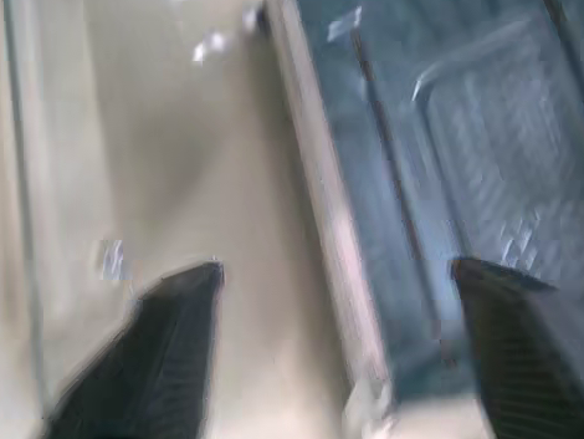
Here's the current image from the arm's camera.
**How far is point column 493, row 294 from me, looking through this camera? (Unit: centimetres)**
7.8 cm.

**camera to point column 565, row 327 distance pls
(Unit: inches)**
2.6 in.

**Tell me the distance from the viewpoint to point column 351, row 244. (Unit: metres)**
0.278 m.

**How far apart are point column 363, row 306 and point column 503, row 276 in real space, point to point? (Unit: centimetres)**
18.8 cm.

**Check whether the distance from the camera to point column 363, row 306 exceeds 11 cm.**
Yes.

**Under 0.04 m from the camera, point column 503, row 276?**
No.

